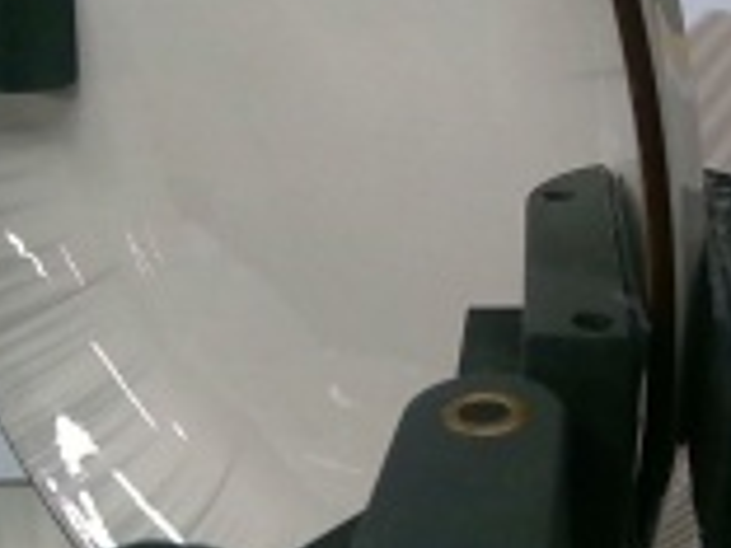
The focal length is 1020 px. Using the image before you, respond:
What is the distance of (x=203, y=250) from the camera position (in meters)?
0.20

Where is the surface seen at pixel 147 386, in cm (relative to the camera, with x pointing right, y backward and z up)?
(-4.0, -20.7, -2.1)

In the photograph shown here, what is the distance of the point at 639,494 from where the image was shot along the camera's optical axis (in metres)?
0.08

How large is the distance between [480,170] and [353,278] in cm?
3.9

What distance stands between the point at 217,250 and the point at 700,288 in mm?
121

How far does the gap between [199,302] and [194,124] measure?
33mm

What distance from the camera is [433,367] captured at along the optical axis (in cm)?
16.3

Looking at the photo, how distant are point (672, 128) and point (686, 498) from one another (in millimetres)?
178

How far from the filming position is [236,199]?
18.8 cm

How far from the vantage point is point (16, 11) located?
186 millimetres

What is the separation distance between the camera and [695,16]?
40.7 cm

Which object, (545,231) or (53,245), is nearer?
(545,231)

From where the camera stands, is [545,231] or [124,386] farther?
[124,386]

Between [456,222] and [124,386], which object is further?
[124,386]

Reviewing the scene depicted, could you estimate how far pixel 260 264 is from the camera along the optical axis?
188mm

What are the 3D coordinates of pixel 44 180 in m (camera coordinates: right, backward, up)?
(-0.059, -0.209, 0.018)

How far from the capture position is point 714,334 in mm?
79

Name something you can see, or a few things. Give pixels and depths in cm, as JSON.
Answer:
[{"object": "plate", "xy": [278, 72], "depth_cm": 17.2}]
